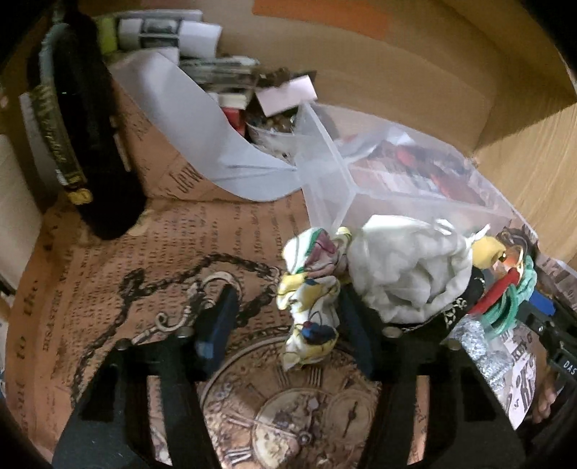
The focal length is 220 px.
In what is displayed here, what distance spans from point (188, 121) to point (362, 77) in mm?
279

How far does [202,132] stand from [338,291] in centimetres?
18.9

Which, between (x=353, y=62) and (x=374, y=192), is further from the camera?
(x=353, y=62)

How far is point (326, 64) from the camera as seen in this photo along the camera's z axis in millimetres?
263

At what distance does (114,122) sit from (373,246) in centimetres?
21.1

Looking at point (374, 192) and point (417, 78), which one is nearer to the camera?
point (374, 192)

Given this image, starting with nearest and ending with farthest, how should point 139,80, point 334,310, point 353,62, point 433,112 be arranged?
point 334,310 → point 139,80 → point 353,62 → point 433,112

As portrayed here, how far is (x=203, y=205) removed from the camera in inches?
7.66

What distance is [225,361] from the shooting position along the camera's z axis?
11.0 cm

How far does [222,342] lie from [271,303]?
0.067 metres

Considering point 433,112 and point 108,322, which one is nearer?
point 108,322

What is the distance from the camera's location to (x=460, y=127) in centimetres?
33.3

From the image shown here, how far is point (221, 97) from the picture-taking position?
200 millimetres

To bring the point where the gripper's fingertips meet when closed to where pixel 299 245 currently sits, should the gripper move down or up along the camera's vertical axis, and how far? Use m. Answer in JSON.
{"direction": "up", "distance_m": 0.029}

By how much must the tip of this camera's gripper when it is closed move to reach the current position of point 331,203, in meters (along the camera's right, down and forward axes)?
(0.028, -0.054, 0.010)

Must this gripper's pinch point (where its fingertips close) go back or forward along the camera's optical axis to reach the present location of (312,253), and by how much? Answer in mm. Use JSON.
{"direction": "back", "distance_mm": 29}

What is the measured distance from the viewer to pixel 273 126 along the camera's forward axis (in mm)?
254

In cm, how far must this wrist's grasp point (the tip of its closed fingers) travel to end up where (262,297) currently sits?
2.5

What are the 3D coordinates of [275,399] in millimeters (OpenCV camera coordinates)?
(-8, 92, 98)

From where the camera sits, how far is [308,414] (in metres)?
0.093

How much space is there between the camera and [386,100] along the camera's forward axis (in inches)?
12.13

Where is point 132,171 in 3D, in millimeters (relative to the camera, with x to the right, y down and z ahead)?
(-147, -59, 165)

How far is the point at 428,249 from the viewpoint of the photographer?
0.313ft

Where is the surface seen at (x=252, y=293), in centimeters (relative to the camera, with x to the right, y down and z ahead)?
(-2.5, 4.1, 14.7)

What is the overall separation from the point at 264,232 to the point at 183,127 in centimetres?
12.7

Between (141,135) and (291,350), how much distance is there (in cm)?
19.0

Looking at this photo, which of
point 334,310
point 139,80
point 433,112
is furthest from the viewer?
point 433,112
